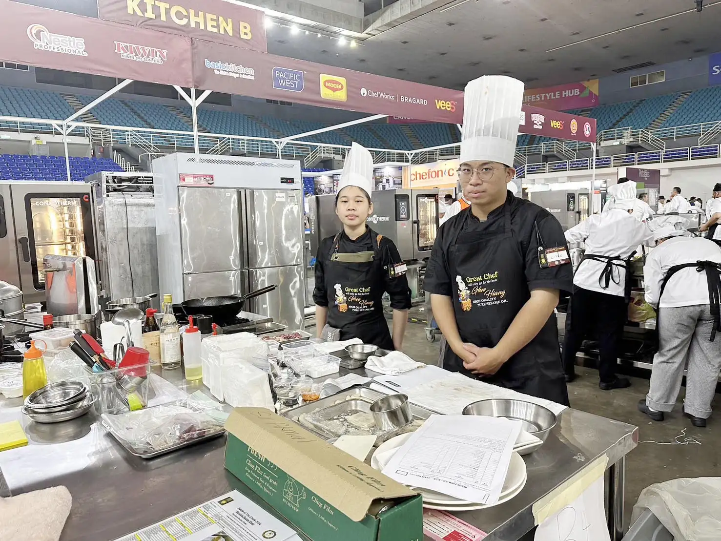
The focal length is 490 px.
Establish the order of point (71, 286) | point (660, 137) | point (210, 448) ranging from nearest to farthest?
point (210, 448) → point (71, 286) → point (660, 137)

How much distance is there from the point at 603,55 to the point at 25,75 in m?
19.3

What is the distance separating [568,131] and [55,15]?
652 centimetres

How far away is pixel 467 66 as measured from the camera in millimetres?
16203

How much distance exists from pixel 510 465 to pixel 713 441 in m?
3.11

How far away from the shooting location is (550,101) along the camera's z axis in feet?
64.2

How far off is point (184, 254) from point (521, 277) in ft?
11.4

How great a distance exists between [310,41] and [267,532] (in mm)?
14425

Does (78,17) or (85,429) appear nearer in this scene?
(85,429)

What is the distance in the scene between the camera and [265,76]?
3.87 metres

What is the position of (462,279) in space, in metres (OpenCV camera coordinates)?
(0.45, 0.04, 2.16)

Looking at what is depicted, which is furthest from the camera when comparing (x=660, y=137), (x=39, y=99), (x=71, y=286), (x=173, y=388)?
(x=660, y=137)

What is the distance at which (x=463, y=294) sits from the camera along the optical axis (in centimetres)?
217

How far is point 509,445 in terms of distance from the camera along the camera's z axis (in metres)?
1.11

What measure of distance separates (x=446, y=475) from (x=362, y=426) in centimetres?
39

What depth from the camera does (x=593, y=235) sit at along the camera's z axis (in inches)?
179

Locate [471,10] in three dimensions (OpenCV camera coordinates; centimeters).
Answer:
(267, -626, 1173)

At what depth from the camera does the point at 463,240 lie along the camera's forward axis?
2160 mm

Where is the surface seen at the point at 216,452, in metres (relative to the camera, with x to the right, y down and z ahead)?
(-0.38, 0.48, 1.29)

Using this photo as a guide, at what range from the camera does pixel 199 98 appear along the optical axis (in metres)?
4.36

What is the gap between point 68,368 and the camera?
1.83m

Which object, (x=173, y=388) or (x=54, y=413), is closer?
(x=54, y=413)
